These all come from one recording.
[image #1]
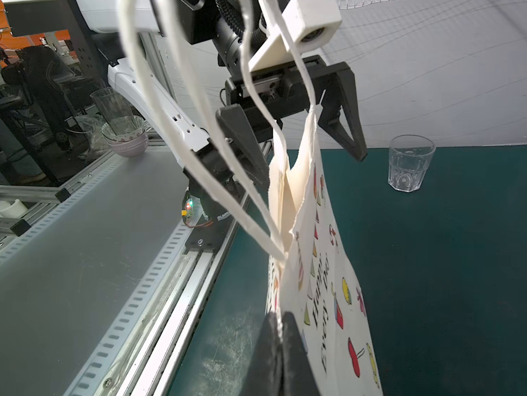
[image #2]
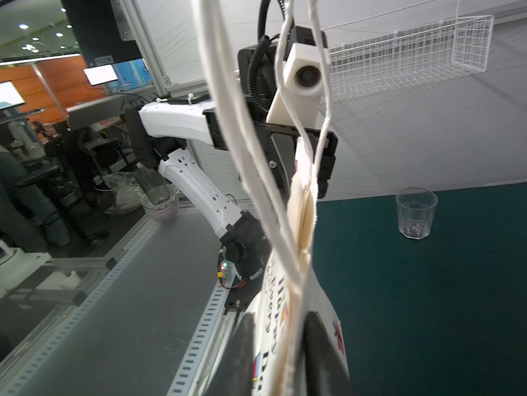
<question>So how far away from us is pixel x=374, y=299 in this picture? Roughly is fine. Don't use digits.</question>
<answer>four hundred seventy-seven millimetres</answer>
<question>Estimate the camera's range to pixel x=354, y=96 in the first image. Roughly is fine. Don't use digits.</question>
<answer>two hundred eleven millimetres</answer>
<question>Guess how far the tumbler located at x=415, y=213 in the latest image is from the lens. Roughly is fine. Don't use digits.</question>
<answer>five hundred thirty millimetres</answer>
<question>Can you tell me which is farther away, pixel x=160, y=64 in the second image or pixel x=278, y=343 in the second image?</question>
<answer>pixel x=160, y=64 in the second image</answer>
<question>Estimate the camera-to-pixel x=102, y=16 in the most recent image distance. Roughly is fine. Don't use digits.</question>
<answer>six hundred ninety-five millimetres</answer>
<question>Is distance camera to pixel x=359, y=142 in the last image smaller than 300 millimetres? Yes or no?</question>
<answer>no</answer>
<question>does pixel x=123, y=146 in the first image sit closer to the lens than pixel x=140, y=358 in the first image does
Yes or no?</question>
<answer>no</answer>
